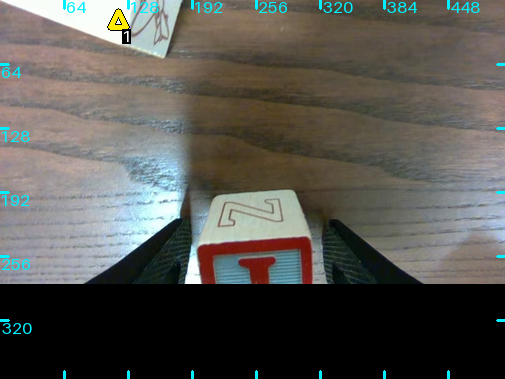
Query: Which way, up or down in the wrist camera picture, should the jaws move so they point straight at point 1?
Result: up
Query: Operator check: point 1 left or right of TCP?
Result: left
